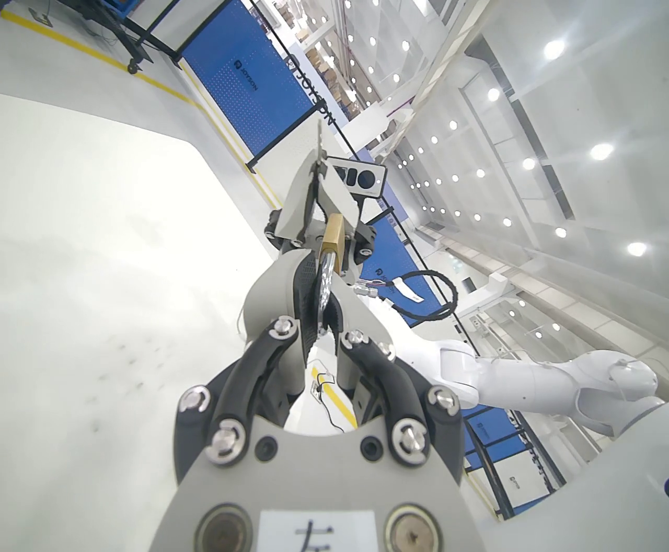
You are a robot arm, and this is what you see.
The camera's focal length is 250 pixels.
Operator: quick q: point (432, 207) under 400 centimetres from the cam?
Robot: No
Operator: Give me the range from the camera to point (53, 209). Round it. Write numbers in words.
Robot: Twenty-four centimetres
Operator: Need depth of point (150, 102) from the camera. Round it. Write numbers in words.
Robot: One hundred eighty centimetres
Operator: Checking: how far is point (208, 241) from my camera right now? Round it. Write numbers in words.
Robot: Forty-six centimetres
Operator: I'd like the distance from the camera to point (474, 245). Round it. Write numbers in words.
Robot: Seven hundred twelve centimetres
